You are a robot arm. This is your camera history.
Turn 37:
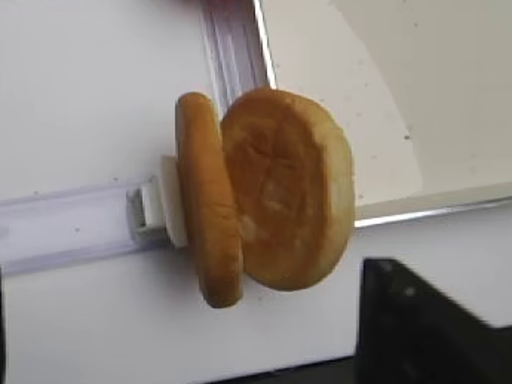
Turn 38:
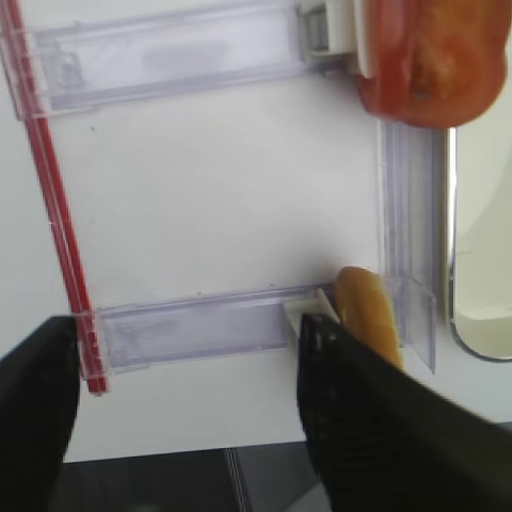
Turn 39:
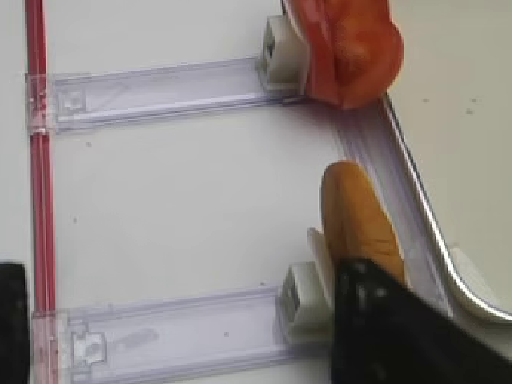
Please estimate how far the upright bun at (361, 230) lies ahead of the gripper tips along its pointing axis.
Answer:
about 13 cm
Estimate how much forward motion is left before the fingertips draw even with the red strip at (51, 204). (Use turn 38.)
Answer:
about 15 cm
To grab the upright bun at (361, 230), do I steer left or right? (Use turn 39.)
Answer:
right
